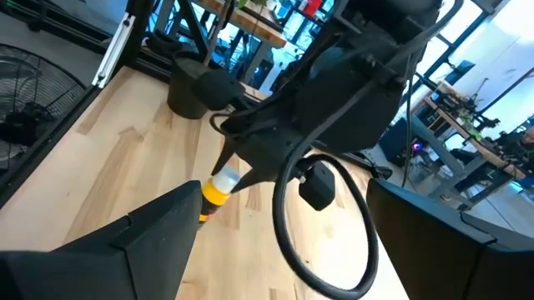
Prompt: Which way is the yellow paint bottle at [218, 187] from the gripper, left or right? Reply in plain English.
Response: To bring the tool in line with the yellow paint bottle at [218, 187], nudge it left.

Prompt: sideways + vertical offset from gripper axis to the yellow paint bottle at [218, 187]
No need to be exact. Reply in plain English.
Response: Aligning the claw with the yellow paint bottle at [218, 187] in the gripper frame takes 3in left and 4in down.

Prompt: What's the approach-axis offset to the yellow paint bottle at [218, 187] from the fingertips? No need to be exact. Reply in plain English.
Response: To be level with the yellow paint bottle at [218, 187], the gripper must still advance 7in.

